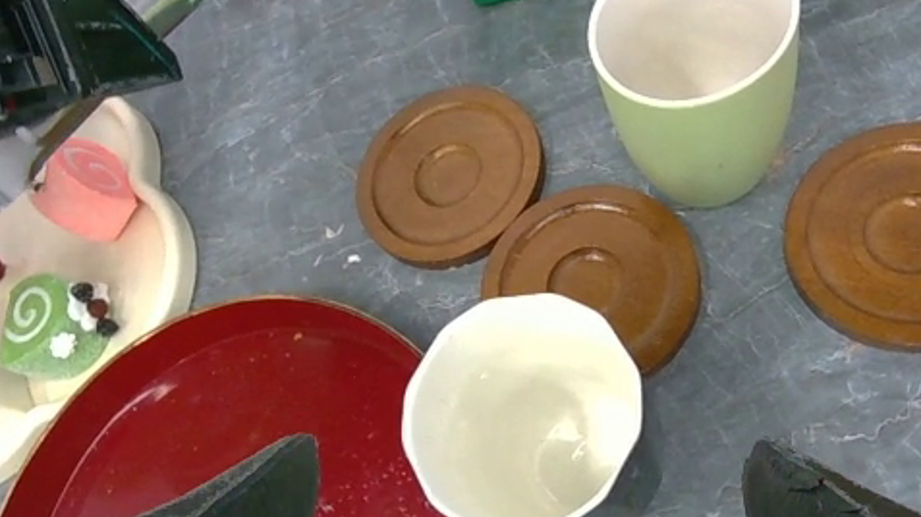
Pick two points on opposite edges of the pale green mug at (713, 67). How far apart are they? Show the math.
Physical span ≈ 7.3 cm
Opposite edges: (606, 97), (795, 45)
Span in pixels = √((795 − 606)² + (97 − 45)²) = 196 px
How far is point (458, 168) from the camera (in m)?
0.421
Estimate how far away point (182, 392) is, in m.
0.431
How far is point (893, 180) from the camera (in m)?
0.348
